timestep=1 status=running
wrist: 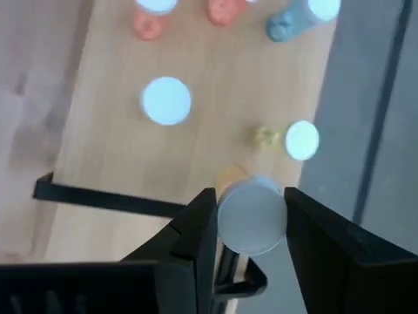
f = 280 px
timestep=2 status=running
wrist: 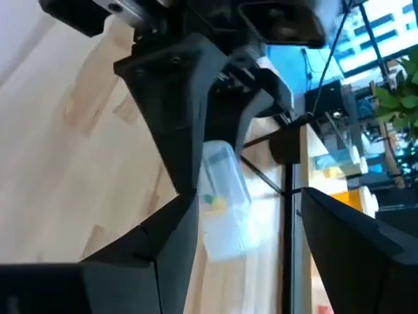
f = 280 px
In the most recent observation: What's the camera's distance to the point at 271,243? The photo places the point at 271,243 at a depth of 56 cm.
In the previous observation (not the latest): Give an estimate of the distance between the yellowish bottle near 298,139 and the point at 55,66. distance from the yellowish bottle near 298,139 to the point at 55,66 is roughly 28 cm
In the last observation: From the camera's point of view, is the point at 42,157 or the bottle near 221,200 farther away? Between the bottle near 221,200 and the point at 42,157, the greater distance from the camera belongs to the point at 42,157.
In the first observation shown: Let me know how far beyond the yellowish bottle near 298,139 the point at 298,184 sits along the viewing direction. The point at 298,184 is farther from the camera than the yellowish bottle near 298,139 by 8 cm.
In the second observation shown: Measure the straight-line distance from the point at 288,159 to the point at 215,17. Going straight from the point at 288,159 to the point at 215,17 covers 54 cm.
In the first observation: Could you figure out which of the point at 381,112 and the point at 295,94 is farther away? Between the point at 381,112 and the point at 295,94, the more distant from the lens is the point at 381,112.
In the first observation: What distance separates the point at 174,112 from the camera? Seen from the camera, the point at 174,112 lies at a depth of 16 cm.
